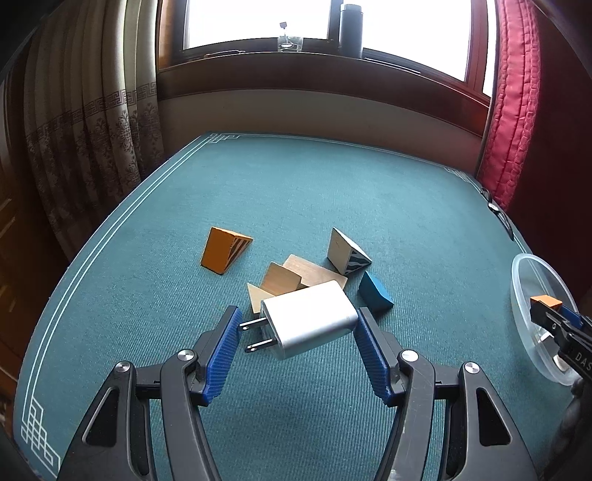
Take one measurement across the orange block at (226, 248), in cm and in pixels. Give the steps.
Physical span ≈ 4.3 cm
Edges: (219, 273), (232, 231)
Span in the image = √((232 - 219)² + (273 - 231)²) = 44 px
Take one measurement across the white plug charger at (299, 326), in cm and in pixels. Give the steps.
Physical span ≈ 3.1 cm
Edges: (289, 292), (306, 350)
Span in the image = √((306 - 289)² + (350 - 292)²) = 60 px
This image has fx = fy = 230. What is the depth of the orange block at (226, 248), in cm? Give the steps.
Distance = focal length × physical span / span in the image = 230 × 4.3 / 44 = 22.5 cm
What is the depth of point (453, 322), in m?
0.18
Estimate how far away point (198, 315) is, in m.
0.18
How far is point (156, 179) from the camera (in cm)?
34.8
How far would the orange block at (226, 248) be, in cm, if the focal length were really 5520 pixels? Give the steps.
Distance = focal length × physical span / span in the image = 5520 × 4.3 / 44 = 539.5 cm
